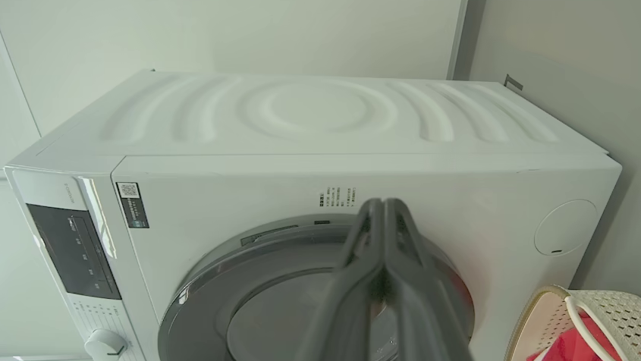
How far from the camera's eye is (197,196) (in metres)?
0.365

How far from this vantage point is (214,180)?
1.176ft

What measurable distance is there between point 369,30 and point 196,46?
0.363 metres

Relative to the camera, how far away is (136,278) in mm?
416

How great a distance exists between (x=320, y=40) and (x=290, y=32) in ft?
0.206

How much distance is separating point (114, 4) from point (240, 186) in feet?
2.021

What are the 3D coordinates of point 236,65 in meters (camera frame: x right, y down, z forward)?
(-0.180, -0.248, 0.830)

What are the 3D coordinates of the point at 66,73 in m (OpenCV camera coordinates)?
(-0.519, -0.221, 0.821)

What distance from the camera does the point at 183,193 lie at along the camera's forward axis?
0.364m

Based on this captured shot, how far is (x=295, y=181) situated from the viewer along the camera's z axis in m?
0.364

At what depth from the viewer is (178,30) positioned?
792 millimetres

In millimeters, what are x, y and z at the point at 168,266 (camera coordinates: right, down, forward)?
(-154, 88, 406)

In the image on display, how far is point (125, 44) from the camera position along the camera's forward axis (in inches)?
31.40

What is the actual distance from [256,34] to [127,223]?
541mm

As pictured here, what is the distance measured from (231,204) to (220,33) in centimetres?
55.1

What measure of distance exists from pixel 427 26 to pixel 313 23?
24.8cm

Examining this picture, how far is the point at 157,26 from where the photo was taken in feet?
2.577

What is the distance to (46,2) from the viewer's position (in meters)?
0.752
